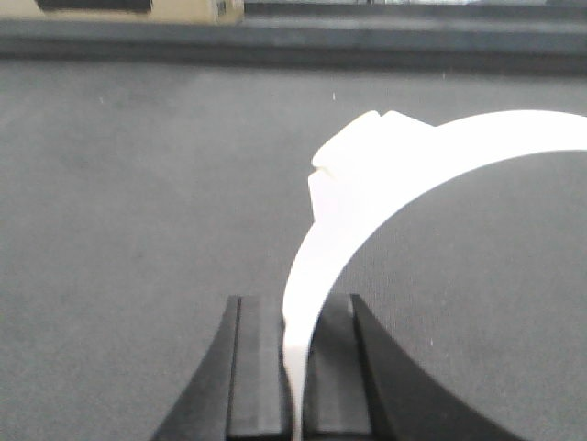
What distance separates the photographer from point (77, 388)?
38.4cm

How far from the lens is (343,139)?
12.5 centimetres

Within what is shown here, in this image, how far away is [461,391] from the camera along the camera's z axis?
1.217ft

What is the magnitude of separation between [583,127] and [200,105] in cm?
72.7

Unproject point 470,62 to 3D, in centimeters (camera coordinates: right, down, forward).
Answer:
(32.2, -26.1, 82.8)

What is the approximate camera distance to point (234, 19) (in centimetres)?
99.3

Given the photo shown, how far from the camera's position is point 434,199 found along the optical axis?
564mm

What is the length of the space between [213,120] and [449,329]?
0.492 m

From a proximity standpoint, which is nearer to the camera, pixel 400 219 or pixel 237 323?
pixel 237 323

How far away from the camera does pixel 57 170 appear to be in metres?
0.642

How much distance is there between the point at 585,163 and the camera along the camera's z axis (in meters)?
0.611

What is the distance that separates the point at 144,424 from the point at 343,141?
0.329 metres

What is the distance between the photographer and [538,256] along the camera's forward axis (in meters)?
0.484

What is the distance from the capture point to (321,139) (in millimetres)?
684

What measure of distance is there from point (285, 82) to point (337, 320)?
0.777 m

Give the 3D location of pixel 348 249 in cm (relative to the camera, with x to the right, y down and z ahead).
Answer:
(1.3, 1.0, 10.5)

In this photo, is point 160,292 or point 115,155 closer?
point 160,292

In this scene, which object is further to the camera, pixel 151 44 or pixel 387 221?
pixel 151 44

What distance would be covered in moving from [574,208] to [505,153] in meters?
0.520

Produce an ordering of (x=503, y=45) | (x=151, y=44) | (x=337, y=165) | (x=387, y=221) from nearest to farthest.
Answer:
1. (x=337, y=165)
2. (x=387, y=221)
3. (x=503, y=45)
4. (x=151, y=44)

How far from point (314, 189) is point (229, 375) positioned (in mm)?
51

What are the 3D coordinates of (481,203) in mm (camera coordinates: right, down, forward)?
(229, -3, 556)

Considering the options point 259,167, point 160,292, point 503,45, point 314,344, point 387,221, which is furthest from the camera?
point 503,45
